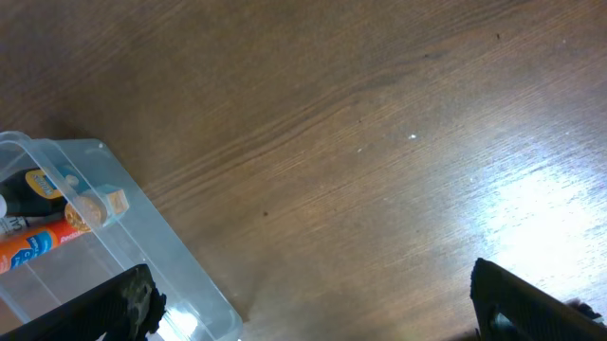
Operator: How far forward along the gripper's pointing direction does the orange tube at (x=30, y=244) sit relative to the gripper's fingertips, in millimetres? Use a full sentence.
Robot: The forward offset of the orange tube at (x=30, y=244) from the gripper's fingertips along the approach axis is 161 millimetres.
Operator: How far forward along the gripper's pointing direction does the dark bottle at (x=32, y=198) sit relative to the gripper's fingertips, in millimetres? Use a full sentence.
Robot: The forward offset of the dark bottle at (x=32, y=198) from the gripper's fingertips along the approach axis is 192 millimetres.
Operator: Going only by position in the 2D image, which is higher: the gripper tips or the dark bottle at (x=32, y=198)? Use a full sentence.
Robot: In the 2D image, the dark bottle at (x=32, y=198) appears higher than the gripper tips.
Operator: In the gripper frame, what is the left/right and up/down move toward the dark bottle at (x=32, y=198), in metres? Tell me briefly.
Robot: It's 0.270 metres to the left and 0.082 metres down.
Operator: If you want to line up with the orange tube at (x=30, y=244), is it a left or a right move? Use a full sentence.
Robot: To line up with the orange tube at (x=30, y=244), the gripper must shift left.
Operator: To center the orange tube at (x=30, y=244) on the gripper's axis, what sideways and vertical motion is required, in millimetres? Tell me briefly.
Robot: It's 258 millimetres to the left and 115 millimetres down.
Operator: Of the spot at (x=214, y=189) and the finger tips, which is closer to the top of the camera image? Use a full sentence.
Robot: The spot at (x=214, y=189) is closer to the top edge than the finger tips.
